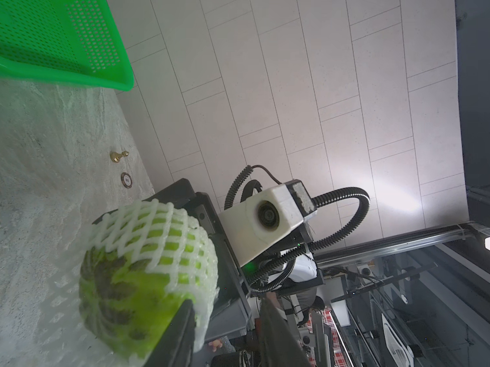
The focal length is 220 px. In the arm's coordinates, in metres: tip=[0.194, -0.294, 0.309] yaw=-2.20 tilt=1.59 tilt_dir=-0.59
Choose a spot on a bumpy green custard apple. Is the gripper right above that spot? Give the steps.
Bumpy green custard apple: at (121, 291)
Going straight down, the gripper lands at: (159, 324)
Offset right in the image ~ -0.017 m
Offset up in the image ~ 0.008 m
Image right, in the arm's axes = (cos(yaw), sin(yaw)) = (cos(-2.20), sin(-2.20)) = (-0.589, -0.808)
Image up, in the arm's axes = (-sin(yaw), cos(yaw)) = (0.808, -0.589)
Move = offset right * image right + offset up * image up = -0.017 * (-0.589, -0.808) + 0.008 * (0.808, -0.589) = (0.016, 0.009) m
Target = tip + move = (0.194, -0.294) + (0.016, 0.009) = (0.210, -0.285) m
Length of the move = sqrt(0.016**2 + 0.009**2) = 0.018 m
Lined up (within 0.02 m)? 0.018 < 0.02, so yes
